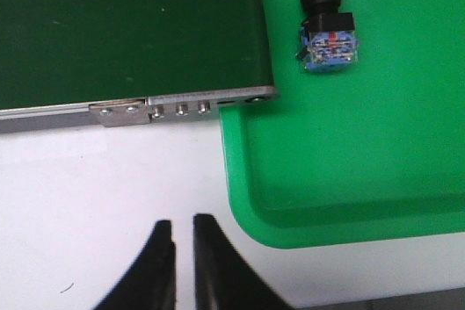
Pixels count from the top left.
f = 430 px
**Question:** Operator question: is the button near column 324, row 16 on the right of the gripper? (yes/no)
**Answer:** Yes.

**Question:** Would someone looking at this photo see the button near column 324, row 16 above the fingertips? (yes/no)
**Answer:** Yes.

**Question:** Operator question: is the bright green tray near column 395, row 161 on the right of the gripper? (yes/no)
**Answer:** Yes.

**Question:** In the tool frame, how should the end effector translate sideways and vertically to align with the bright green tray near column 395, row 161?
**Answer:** Go 15.0 centimeters to the right and 5.6 centimeters down.

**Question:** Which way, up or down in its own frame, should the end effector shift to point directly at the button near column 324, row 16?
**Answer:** In the end effector's frame, the vertical direction toward the button near column 324, row 16 is up.

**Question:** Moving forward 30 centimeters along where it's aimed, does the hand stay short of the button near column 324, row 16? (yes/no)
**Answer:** No.

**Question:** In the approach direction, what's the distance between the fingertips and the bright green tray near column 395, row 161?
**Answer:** Roughly 18.2 centimeters ahead of the tips.

